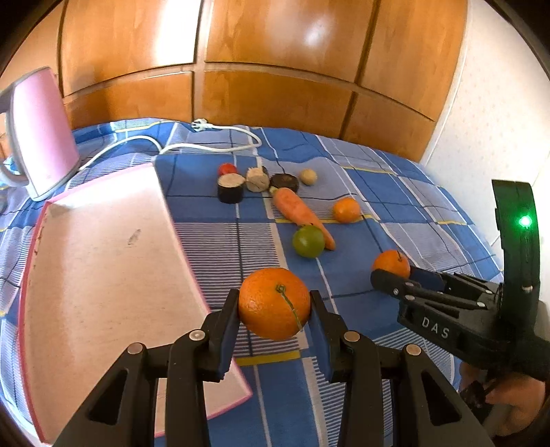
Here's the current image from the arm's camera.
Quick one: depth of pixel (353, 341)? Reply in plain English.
Pixel (353, 341) sits about 7.2 cm away.

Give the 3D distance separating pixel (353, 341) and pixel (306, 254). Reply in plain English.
13.5 cm

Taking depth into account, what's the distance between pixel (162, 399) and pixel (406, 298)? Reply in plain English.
Roughly 18.0 cm in a straight line.

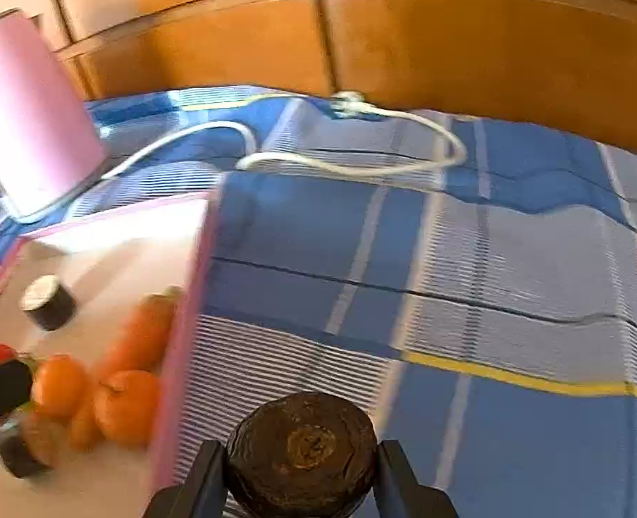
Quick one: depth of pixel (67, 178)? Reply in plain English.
Pixel (67, 178) sits about 41.0 cm away.

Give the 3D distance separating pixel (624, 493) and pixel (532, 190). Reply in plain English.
23.8 cm

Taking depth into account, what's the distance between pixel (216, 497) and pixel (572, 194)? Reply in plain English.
Roughly 31.8 cm in a straight line.

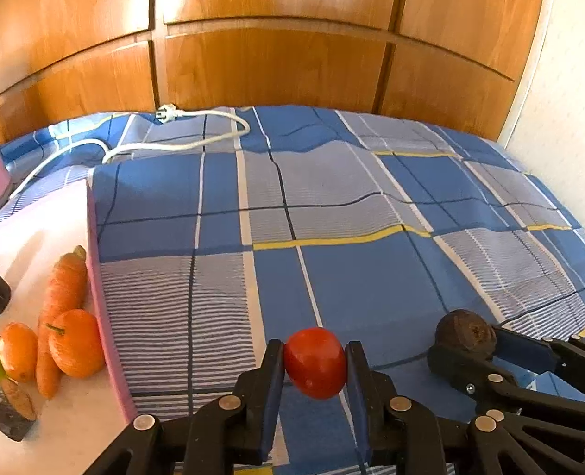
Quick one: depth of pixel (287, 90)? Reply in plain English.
Pixel (287, 90) sits about 43.6 cm away.

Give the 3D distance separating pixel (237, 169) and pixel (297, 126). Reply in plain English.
13.8 cm

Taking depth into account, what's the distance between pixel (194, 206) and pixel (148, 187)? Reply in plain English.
Roughly 6.3 cm in a straight line.

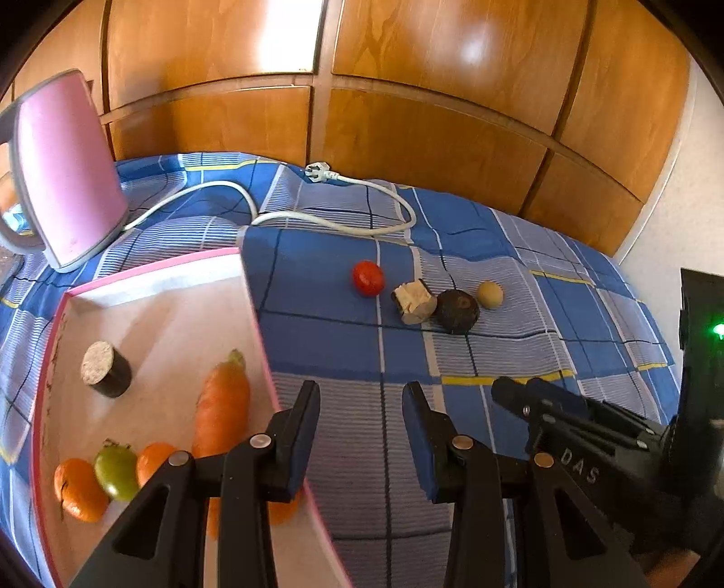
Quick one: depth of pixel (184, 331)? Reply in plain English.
Pixel (184, 331) sits about 17.8 cm away.

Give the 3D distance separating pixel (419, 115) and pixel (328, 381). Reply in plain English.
36.9 cm

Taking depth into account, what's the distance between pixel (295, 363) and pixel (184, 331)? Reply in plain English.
Roughly 9.0 cm in a straight line.

